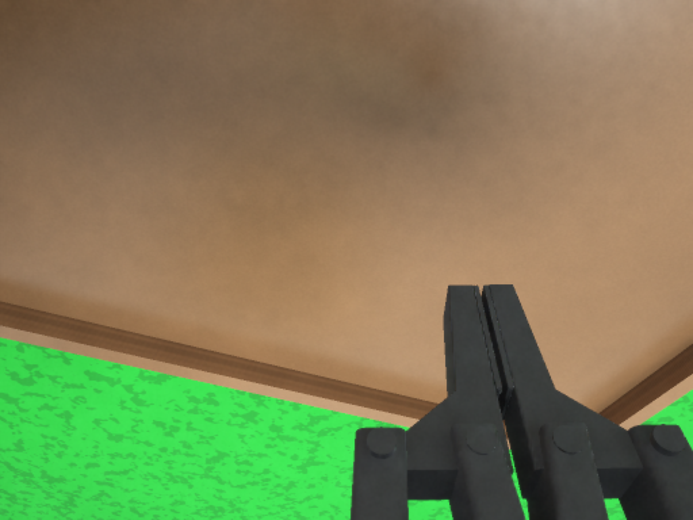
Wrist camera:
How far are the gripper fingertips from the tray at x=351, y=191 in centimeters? about 5.9 centimeters
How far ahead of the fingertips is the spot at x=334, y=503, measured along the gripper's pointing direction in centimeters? about 5.7 centimeters
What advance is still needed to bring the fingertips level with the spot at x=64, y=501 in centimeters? about 6.2 centimeters
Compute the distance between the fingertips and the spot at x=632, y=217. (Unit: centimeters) about 7.8 centimeters
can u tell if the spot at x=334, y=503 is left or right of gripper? left
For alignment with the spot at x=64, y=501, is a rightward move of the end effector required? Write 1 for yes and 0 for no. 0
